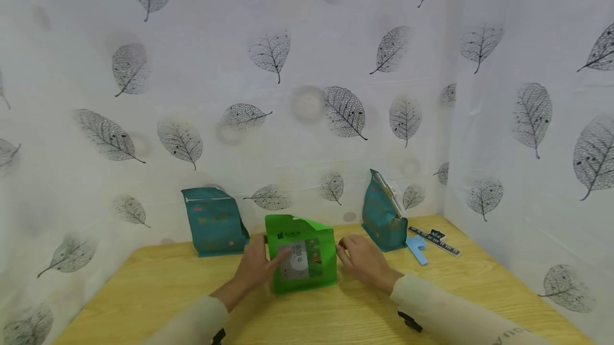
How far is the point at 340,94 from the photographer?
1.821 feet

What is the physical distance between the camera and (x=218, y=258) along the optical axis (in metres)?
0.64

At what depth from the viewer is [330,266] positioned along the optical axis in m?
0.52

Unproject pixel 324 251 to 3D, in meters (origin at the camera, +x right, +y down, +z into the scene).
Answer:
(0.039, 0.197, 0.509)

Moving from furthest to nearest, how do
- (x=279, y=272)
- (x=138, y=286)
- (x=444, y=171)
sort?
(x=444, y=171) > (x=138, y=286) > (x=279, y=272)

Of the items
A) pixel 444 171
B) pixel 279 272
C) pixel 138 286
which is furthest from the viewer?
pixel 444 171

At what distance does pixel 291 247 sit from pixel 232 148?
31.0 centimetres

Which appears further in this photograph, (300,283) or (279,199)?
(279,199)

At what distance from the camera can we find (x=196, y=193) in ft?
1.98

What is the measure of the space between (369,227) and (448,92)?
1.564 feet

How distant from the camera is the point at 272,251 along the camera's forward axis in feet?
1.60

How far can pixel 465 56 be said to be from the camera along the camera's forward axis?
1.715 ft

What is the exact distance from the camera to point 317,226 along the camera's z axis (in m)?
0.47

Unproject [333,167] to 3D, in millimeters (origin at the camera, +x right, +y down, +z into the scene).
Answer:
(75, -14, 646)

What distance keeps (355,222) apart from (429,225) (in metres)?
0.23

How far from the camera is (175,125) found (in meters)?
0.55

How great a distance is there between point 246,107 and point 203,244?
1.398 ft

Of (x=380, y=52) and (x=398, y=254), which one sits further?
(x=398, y=254)

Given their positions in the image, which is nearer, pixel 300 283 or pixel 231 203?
pixel 300 283

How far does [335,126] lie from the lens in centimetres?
58.9

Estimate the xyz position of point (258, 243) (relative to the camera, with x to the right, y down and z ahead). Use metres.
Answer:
(-0.106, 0.170, 0.492)

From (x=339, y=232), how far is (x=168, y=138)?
21.83 inches

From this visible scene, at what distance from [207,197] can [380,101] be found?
534 millimetres
